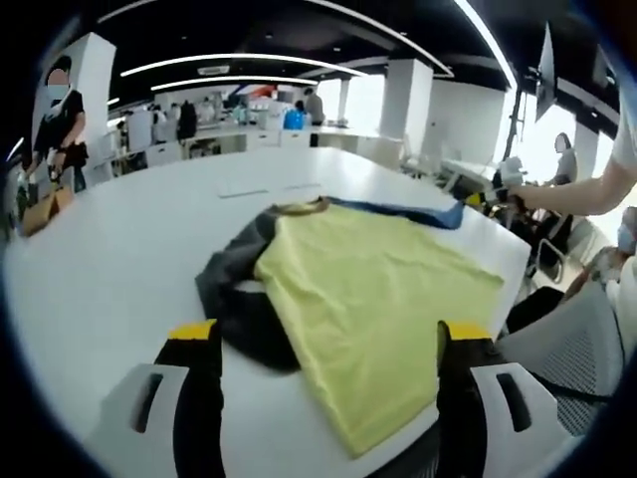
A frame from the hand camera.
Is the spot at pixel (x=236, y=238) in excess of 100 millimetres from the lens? yes
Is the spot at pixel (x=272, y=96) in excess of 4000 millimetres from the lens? yes
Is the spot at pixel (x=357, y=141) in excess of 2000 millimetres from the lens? yes
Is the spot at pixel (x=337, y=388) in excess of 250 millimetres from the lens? no
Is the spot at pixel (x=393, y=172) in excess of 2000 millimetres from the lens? no
